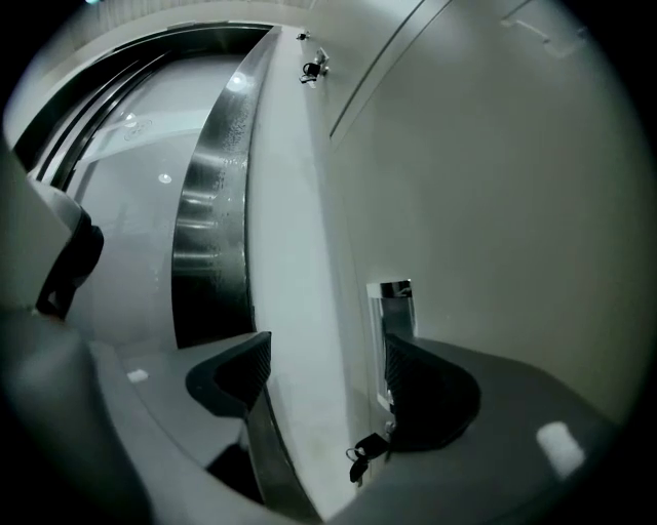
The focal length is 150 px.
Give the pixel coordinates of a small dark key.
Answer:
[364, 449]

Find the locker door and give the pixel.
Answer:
(494, 204)

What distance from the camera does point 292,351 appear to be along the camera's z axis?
141mm

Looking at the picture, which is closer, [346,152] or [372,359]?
[372,359]

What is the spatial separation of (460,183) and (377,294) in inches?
3.45

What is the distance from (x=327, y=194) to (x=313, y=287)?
0.108m

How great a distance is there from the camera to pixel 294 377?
13.5 centimetres

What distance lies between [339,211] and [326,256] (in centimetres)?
5.2

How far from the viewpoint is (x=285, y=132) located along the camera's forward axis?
194mm

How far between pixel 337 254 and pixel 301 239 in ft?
0.143

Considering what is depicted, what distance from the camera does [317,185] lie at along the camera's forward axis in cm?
18.9

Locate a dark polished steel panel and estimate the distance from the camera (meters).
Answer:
(210, 226), 0.129 meters

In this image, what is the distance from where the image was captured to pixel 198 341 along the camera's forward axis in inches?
4.06

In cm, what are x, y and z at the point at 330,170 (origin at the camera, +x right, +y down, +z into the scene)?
(0.2, -10.5, 16.6)

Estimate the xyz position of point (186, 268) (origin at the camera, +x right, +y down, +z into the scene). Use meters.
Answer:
(-0.129, 0.007, 0.112)

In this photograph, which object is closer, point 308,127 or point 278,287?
point 278,287

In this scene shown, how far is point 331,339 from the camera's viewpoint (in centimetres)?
15.8

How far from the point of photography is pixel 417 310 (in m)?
0.082

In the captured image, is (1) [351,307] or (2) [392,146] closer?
(2) [392,146]

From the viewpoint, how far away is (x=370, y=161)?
0.108m
